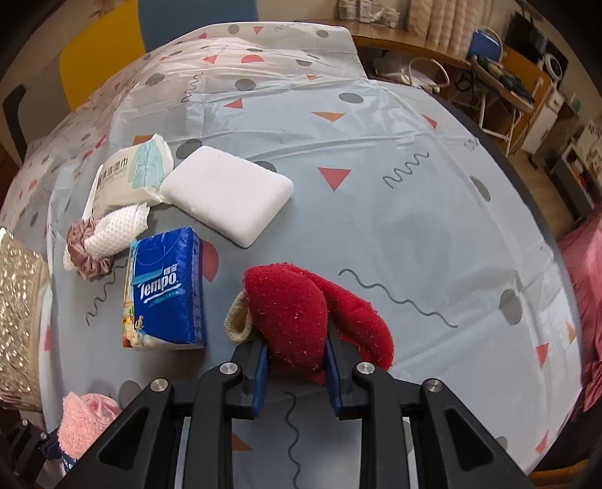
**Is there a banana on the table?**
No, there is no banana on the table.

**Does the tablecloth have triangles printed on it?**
Yes, the tablecloth has triangles printed on it.

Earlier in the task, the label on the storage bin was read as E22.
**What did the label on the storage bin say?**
The storage bin's label said E22.

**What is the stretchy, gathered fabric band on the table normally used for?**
Tying back hair

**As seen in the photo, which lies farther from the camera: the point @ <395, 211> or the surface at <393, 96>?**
The surface at <393, 96> is the more distant one.

